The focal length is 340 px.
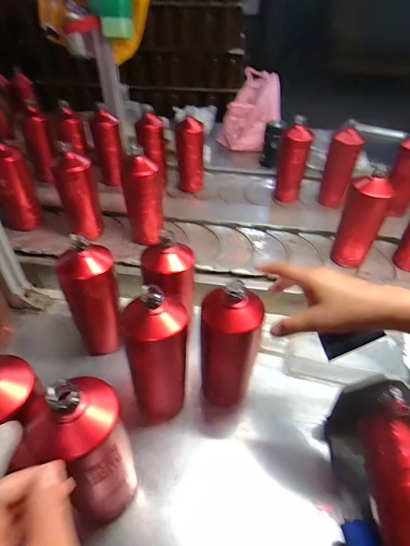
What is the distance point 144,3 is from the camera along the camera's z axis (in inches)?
35.75

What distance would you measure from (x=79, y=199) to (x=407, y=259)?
710 millimetres

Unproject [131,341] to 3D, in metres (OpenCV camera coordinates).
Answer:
(-0.088, 0.081, 0.399)

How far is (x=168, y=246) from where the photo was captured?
0.488 metres

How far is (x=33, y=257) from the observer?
72.8 cm

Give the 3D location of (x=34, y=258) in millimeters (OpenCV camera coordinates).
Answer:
(-367, -31, 725)

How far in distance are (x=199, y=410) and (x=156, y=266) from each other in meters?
0.225

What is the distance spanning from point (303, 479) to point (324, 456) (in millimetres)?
46

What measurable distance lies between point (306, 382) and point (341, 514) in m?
0.183

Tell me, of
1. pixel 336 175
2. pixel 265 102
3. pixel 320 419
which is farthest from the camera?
pixel 265 102

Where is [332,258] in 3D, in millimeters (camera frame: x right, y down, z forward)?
(284, -32, 751)

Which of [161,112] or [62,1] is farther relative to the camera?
[161,112]

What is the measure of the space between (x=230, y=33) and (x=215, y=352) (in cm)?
175.4

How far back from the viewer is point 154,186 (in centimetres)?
68.7

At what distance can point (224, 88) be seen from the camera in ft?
5.959

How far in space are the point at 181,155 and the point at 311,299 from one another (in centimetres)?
65.8

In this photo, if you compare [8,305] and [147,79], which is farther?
[147,79]

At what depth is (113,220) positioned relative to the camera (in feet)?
2.724

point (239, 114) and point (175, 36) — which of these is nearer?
point (239, 114)

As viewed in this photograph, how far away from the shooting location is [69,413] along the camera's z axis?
29.5cm

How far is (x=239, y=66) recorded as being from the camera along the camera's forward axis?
5.665 feet

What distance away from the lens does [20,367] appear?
0.343 meters

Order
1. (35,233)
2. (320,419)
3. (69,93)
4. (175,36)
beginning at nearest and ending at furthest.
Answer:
(320,419)
(35,233)
(175,36)
(69,93)
